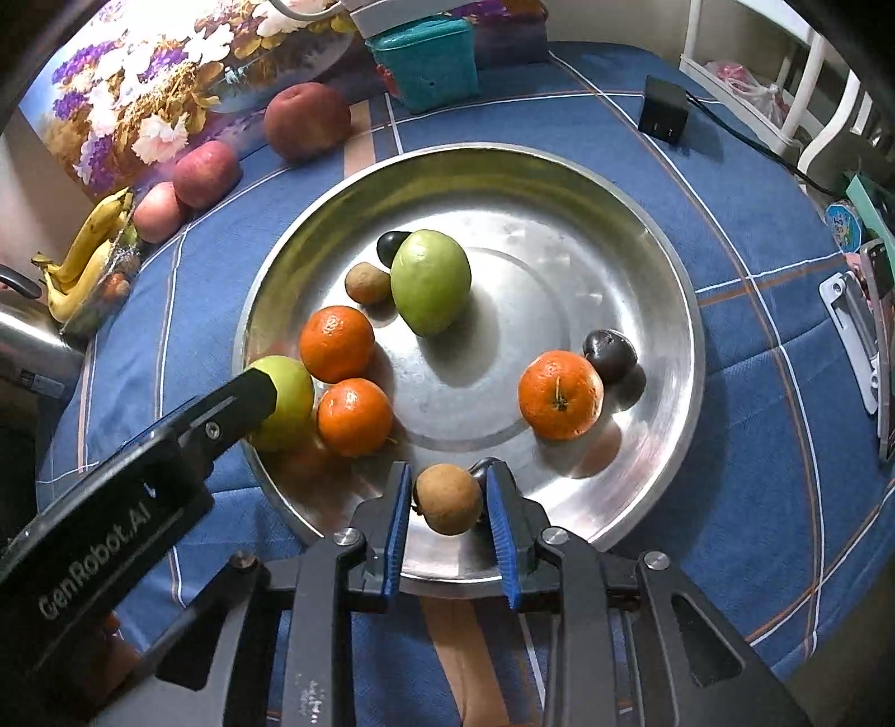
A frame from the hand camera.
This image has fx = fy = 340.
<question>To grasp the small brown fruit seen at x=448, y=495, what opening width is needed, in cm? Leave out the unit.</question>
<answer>2.2</answer>
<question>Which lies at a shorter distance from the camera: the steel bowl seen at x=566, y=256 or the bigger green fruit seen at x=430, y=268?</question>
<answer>bigger green fruit</answer>
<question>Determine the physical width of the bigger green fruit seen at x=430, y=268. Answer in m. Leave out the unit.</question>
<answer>0.036</answer>
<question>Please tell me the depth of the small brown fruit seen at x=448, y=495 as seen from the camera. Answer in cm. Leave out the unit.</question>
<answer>11.1</answer>
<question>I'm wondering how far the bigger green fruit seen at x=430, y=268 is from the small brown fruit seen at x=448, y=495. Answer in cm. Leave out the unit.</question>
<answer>9.5</answer>
